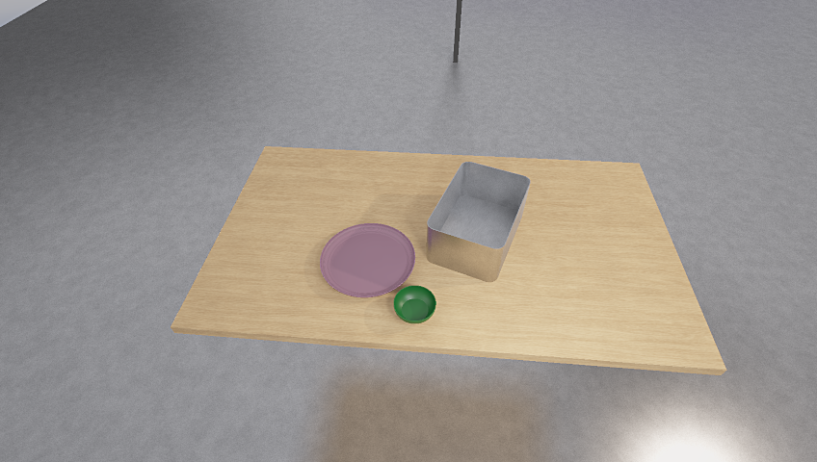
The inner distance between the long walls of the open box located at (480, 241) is 7 in.
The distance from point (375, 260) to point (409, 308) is 7 in.
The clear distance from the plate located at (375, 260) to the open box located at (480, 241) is 1 in.
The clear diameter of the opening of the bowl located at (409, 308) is 4 in.
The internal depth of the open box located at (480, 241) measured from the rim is 5 in.
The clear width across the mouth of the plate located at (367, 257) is 9 in.
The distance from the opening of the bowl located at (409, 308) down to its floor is 1 in.
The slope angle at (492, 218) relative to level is 0°.
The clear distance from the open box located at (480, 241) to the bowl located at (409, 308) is 4 in.
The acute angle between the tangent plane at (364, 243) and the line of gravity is 90°.
